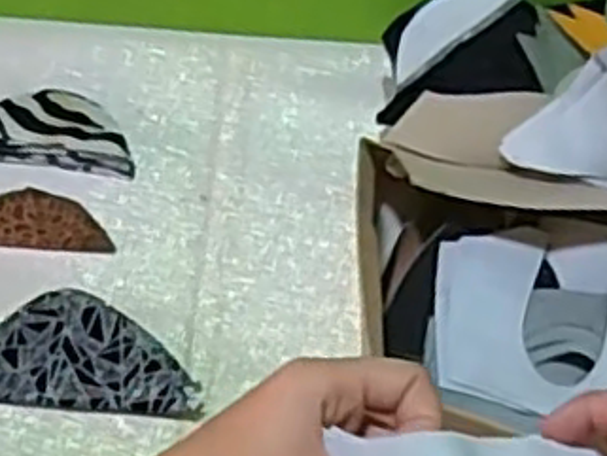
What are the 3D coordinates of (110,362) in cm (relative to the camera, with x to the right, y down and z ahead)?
(-11.2, 7.8, 65.1)

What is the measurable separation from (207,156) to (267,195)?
5.2 cm

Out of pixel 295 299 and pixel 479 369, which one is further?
pixel 295 299

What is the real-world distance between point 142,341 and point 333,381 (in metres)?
0.315

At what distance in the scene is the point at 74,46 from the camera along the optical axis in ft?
2.662

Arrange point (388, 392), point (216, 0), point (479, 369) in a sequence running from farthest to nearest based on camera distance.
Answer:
point (216, 0)
point (479, 369)
point (388, 392)

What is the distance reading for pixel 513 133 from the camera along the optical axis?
0.674 meters

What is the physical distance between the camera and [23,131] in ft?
2.441

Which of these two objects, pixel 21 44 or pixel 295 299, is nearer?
pixel 295 299

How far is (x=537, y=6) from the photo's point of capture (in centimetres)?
74.4

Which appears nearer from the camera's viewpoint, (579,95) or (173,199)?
(579,95)

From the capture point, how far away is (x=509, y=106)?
27.09 inches

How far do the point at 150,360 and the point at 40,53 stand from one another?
0.271 m

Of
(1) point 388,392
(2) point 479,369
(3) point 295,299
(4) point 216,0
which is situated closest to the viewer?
(1) point 388,392

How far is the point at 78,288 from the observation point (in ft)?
2.266

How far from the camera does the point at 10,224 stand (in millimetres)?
712

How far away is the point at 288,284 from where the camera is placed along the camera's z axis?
707 mm

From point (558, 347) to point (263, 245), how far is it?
0.637ft

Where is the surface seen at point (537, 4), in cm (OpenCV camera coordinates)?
(15.6, -14.9, 75.8)

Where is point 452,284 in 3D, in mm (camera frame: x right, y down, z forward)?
(86, 33, 657)

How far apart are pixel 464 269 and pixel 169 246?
0.187 metres

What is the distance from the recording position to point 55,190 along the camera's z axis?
0.729 metres

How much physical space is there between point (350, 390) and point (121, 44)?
0.512 m
